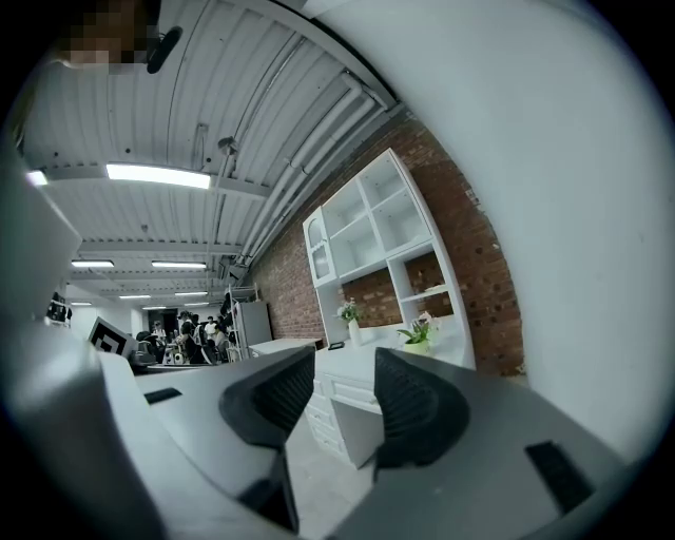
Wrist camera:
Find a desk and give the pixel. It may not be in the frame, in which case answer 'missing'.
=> (348, 385)
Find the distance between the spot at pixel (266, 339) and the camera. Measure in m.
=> The estimated depth of the spot at pixel (266, 339) from the camera is 2.68m.
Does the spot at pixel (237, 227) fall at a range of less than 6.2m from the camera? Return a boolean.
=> true
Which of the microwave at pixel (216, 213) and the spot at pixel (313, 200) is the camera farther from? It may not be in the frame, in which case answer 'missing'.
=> missing
